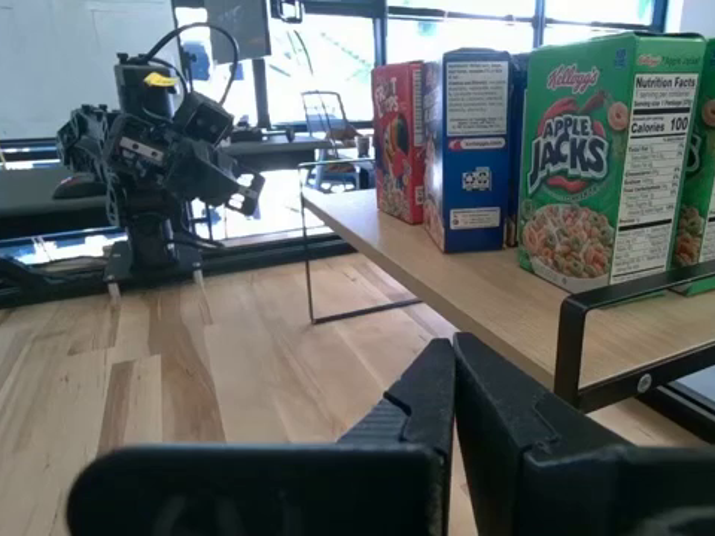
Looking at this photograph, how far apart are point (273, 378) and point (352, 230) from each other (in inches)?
6.78

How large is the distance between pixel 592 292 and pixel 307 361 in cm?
34.0

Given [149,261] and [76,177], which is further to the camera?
[76,177]

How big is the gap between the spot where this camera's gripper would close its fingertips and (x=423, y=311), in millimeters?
476

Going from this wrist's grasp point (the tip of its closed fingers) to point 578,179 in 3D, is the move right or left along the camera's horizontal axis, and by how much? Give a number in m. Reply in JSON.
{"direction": "right", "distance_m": 0.083}

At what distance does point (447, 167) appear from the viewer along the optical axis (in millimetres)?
294

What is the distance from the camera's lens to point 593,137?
0.681ft

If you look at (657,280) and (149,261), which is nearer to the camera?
(657,280)

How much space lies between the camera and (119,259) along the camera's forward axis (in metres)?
0.731

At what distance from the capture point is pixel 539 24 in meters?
4.308

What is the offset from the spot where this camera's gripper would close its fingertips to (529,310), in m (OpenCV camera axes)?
(0.061, 0.002, 0.119)

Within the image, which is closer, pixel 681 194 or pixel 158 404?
pixel 681 194

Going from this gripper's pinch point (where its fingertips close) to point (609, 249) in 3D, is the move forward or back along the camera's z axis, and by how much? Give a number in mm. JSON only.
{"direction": "forward", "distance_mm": 103}

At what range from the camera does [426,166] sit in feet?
1.144

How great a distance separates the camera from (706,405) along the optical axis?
0.361m

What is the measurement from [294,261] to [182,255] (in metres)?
0.162

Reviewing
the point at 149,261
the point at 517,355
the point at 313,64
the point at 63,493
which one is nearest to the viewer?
the point at 517,355

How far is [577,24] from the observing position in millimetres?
4268

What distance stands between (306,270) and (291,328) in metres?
0.158

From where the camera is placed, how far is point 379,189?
1.421 ft

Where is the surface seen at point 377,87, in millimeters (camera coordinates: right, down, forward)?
(17, -148, 398)

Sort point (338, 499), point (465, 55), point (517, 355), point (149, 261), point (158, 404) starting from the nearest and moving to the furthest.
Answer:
point (338, 499) < point (517, 355) < point (465, 55) < point (158, 404) < point (149, 261)

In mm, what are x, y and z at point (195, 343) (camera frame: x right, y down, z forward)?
(-171, 81, 540)

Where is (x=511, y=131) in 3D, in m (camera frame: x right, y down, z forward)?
(0.094, -0.083, 0.288)

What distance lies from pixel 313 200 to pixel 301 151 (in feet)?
2.236

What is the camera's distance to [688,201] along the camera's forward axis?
214mm

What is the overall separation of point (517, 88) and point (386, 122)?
138 millimetres
